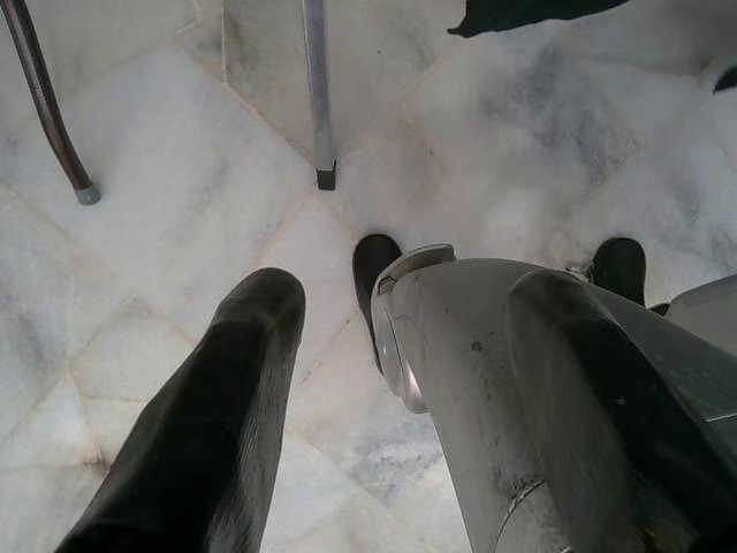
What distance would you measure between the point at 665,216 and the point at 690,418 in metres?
0.69

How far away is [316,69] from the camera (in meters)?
0.44

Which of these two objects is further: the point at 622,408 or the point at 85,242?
the point at 85,242

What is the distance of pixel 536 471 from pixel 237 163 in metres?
0.58

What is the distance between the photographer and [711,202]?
0.63 metres

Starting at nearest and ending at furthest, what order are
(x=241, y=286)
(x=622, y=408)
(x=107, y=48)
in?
(x=622, y=408), (x=241, y=286), (x=107, y=48)

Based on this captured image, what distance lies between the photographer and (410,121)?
1.995 feet

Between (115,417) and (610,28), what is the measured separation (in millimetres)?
854

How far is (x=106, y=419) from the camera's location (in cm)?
63.8

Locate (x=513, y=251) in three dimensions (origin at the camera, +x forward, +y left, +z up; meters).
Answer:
(0.629, -0.196, 0.035)

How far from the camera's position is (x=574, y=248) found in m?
0.63

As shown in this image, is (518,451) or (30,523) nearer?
(518,451)

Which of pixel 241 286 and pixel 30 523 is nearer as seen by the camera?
pixel 241 286

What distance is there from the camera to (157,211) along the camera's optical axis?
60.8cm

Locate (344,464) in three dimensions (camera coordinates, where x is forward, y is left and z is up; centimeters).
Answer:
(64.8, 3.4, -26.3)

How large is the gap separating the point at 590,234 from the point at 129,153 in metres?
0.63

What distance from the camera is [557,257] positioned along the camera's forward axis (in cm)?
63.2

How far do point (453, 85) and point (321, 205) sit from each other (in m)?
0.23

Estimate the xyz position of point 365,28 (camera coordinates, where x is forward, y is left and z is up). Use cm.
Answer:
(59.4, 0.4, 32.3)

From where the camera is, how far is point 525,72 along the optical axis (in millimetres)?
607

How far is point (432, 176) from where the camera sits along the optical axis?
2.022 feet

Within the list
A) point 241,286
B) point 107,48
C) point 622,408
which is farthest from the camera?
point 107,48

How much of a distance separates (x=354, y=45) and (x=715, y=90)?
1.603ft
